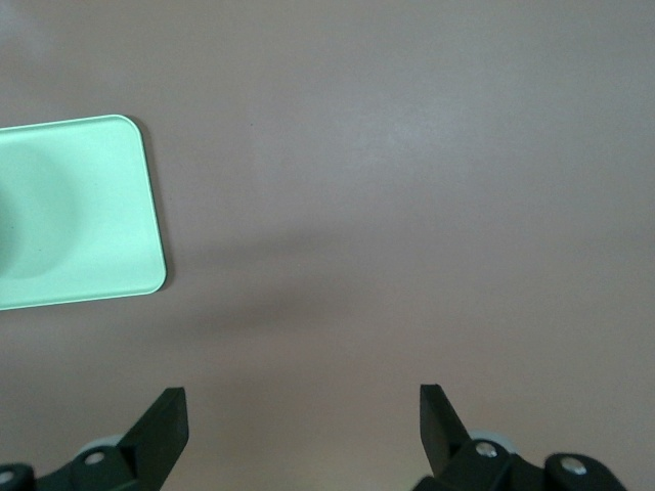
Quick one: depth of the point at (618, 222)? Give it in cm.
Approximately 57.4 cm.
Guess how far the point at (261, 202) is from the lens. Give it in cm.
58.2 cm from the camera.
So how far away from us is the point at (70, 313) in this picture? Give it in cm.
I'd estimate 61.8 cm.
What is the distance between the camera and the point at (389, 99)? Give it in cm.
Depth: 55.4 cm.
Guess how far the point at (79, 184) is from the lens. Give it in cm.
Close to 58.2 cm.
